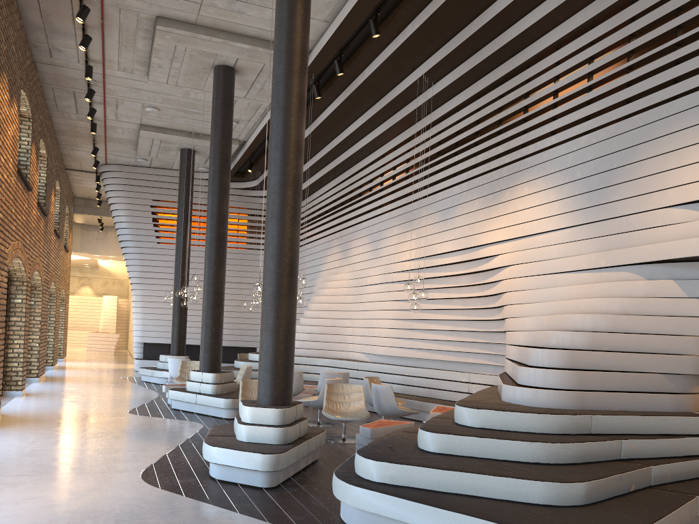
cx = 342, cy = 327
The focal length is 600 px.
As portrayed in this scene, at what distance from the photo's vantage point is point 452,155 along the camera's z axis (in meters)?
9.98

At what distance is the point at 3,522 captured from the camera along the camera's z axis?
173 inches

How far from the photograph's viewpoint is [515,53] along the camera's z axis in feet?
26.9

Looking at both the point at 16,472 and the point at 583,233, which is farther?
the point at 583,233

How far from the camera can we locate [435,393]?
1084cm

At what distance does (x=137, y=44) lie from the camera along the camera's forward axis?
10.0 meters

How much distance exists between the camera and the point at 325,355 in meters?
13.6

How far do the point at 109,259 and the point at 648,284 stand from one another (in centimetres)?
2973

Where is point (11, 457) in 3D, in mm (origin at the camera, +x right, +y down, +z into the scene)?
(-3531, 1393, 6428)

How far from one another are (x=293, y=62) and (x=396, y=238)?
18.4 feet

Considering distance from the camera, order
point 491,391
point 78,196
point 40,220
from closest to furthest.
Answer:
1. point 491,391
2. point 40,220
3. point 78,196

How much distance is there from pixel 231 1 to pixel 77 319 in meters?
29.6

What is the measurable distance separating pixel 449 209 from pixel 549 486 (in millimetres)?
6388

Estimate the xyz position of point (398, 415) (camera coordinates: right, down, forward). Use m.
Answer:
(0.82, 1.31, 8.88)

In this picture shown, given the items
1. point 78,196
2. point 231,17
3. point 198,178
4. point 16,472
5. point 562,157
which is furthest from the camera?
point 78,196

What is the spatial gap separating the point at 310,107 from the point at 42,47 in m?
4.83

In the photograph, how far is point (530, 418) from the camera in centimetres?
499

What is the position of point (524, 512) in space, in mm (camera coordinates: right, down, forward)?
(1197, 1221, 3955)

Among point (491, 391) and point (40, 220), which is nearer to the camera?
point (491, 391)

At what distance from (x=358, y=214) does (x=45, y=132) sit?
277 inches

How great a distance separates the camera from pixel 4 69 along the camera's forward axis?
8202mm

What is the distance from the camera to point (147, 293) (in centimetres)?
1836

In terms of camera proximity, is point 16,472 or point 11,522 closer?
point 11,522
